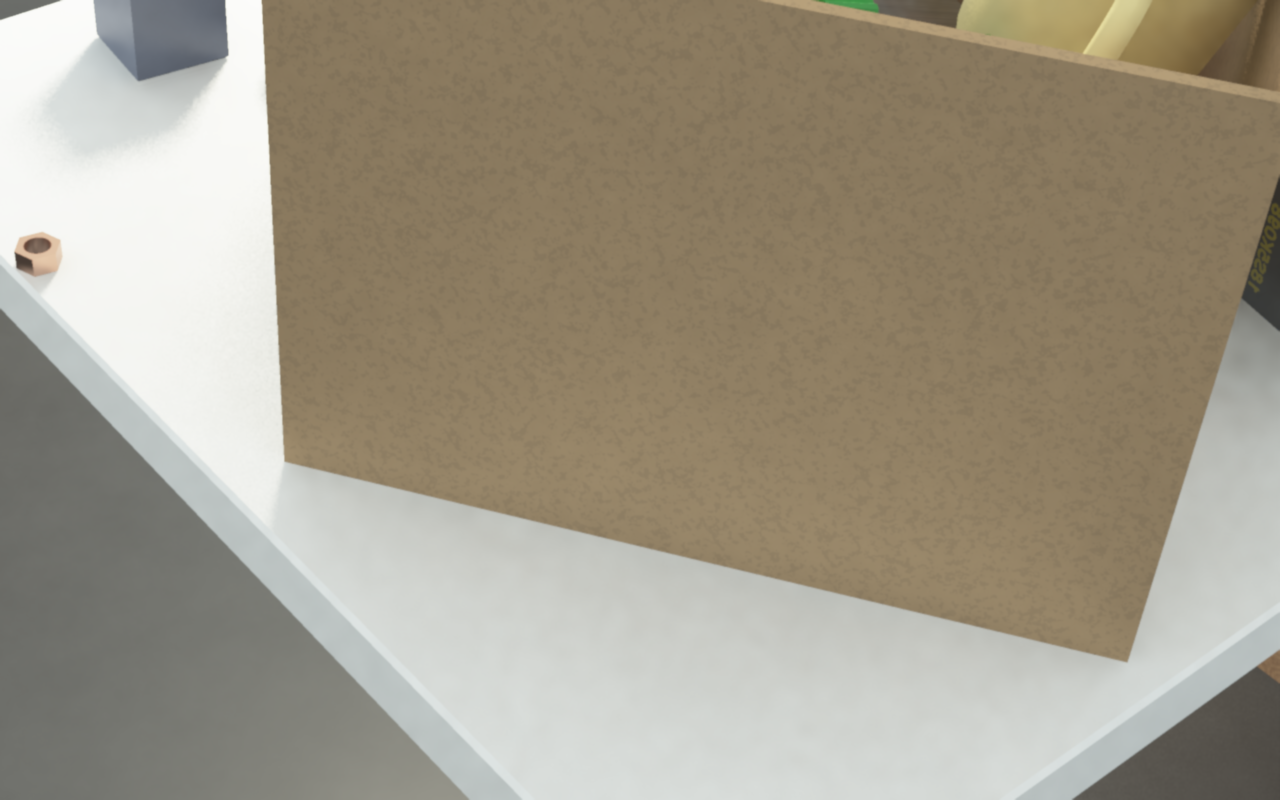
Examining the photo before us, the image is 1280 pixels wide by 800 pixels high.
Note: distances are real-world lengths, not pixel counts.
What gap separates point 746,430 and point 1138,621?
144 millimetres

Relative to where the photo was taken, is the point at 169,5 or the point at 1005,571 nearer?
the point at 1005,571

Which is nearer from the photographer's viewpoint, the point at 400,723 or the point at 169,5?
the point at 400,723

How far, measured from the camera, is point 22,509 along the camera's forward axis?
1.627 meters

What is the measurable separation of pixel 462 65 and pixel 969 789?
273mm

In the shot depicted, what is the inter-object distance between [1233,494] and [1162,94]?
245mm

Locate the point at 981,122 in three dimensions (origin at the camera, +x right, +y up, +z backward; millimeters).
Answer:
(96, 78, -623)

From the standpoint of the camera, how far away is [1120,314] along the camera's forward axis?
0.651 m

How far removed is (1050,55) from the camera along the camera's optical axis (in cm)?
60.5

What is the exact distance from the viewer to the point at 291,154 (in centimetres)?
69.6

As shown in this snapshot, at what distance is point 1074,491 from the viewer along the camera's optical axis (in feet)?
2.288

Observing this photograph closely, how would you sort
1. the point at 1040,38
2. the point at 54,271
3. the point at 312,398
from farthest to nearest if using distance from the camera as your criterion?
the point at 54,271, the point at 312,398, the point at 1040,38

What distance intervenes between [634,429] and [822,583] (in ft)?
0.281

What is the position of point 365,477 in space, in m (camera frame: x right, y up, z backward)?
(-0.097, -0.027, -0.778)

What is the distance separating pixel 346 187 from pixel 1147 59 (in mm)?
256

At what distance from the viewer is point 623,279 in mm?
692

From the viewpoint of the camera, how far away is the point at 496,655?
72.0 cm

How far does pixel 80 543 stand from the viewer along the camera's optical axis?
160.4 centimetres

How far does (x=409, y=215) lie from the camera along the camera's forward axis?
698 mm

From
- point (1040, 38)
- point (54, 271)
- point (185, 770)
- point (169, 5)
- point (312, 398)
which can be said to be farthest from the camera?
point (185, 770)

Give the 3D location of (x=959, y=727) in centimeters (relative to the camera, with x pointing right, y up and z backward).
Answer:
(10.3, -10.5, -71.0)

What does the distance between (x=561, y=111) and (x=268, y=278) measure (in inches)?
9.47

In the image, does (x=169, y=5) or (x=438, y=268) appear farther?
(x=169, y=5)
